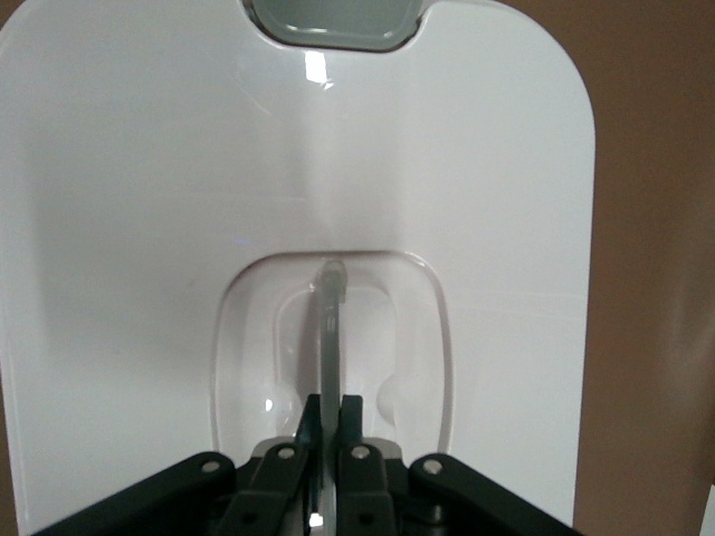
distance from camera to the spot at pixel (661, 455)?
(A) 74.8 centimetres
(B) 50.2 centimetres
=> (B)
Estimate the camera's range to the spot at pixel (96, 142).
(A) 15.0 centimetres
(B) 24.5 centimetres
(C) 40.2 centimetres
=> (A)
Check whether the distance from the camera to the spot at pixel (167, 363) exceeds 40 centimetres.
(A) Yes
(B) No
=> (B)
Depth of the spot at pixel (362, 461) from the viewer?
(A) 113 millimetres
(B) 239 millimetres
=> (A)
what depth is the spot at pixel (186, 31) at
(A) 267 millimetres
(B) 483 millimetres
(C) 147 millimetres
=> (C)
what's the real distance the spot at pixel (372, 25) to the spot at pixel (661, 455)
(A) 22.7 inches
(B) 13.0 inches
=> (A)
